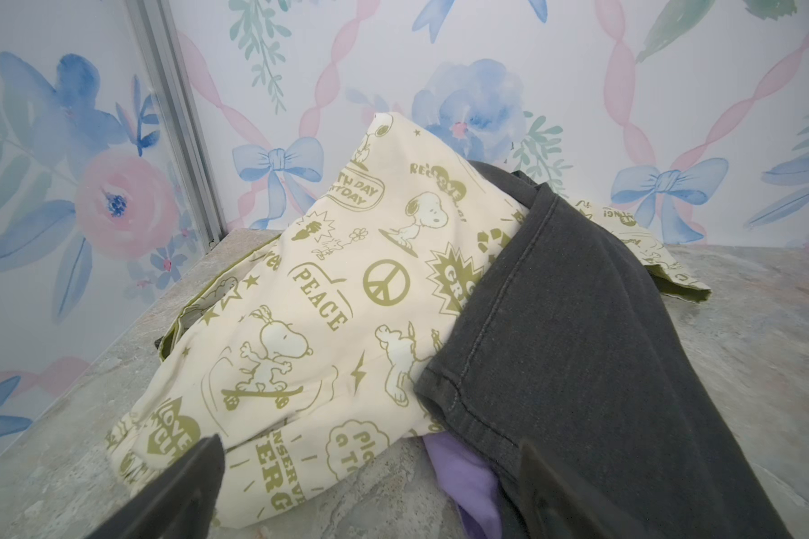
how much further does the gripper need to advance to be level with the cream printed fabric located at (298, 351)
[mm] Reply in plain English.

Only counting the approach direction, the cream printed fabric located at (298, 351) is forward of the fingertip plane by 89 millimeters.

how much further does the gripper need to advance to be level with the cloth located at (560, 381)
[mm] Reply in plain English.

Only counting the approach direction, the cloth located at (560, 381) is forward of the fingertip plane by 75 millimeters.

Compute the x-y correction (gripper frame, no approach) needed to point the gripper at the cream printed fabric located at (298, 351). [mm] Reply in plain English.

To center the cream printed fabric located at (298, 351) on the tool axis, the gripper moves 42 millimeters left and 36 millimeters down.

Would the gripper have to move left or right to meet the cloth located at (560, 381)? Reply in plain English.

To grasp the cloth located at (560, 381), the jaws have to slide right.

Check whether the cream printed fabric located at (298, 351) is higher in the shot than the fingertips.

Yes.

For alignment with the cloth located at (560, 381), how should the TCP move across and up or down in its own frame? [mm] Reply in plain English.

In the gripper's own frame, pointing the fingers straight at the cloth located at (560, 381) calls for a shift of 118 millimeters right and 48 millimeters down.

